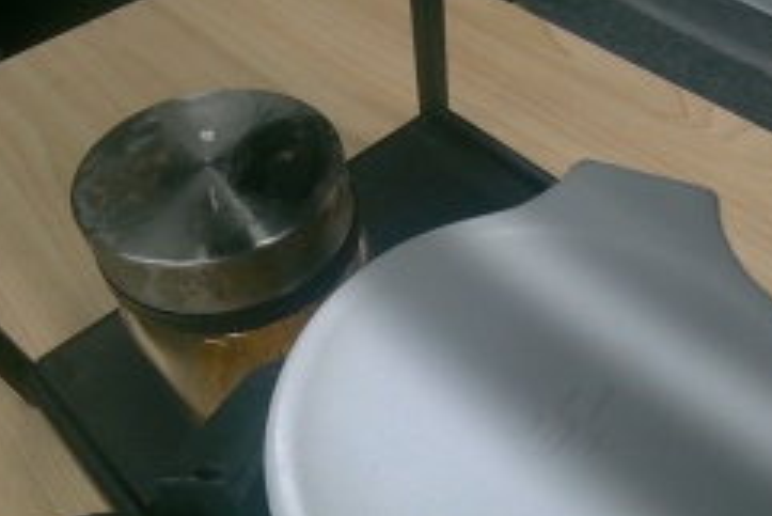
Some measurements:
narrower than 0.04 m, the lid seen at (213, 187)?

No.

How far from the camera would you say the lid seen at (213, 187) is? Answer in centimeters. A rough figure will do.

I'd estimate 16 cm.

